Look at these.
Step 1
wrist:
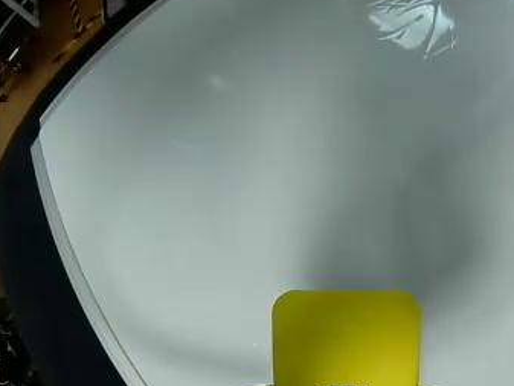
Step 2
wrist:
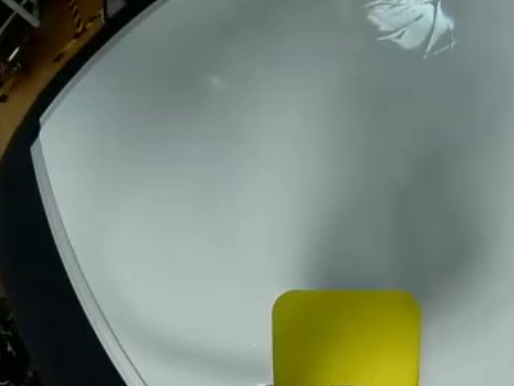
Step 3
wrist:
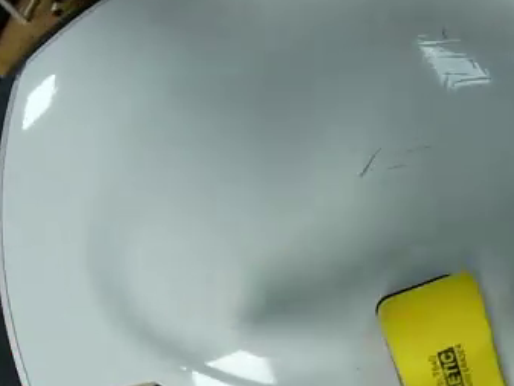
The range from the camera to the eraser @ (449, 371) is 4.3 inches.
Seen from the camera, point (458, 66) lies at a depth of 6.8 inches.
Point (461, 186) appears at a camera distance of 6.0 inches.
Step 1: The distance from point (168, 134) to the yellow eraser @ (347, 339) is 7.3 inches.
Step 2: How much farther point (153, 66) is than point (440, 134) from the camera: 3.0 inches.
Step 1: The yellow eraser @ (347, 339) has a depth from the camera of 3.3 inches.
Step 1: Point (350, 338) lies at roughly 3.3 inches from the camera.
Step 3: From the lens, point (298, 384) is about 5.9 inches away.
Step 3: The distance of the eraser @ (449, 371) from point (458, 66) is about 7.4 inches.
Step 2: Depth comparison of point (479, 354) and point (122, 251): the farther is point (122, 251).
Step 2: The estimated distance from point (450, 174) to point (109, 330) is 10.1 inches.
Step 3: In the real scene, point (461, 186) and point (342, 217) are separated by 2.8 inches, point to point.
